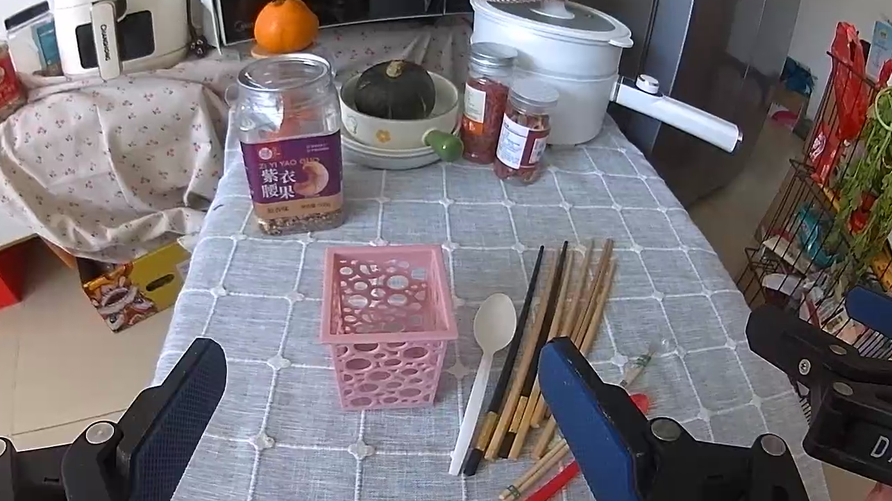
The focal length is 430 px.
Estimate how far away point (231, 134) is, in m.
0.61
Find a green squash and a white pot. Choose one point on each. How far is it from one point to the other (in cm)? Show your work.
Green squash: pixel (395, 90), depth ≈ 48.3 cm
White pot: pixel (564, 44), depth ≈ 45.6 cm
Difference across the image ≈ 21.8 cm
Depth difference = 48.3 - 45.6 = 2.7 cm
Total distance = sqrt(difference across the image^2 + depth difference^2) = sqrt(21.8^2 + 2.7^2) = 22.0 cm
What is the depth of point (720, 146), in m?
0.46
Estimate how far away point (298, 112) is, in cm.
35.7
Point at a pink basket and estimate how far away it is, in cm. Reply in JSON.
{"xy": [387, 322], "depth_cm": 32.8}
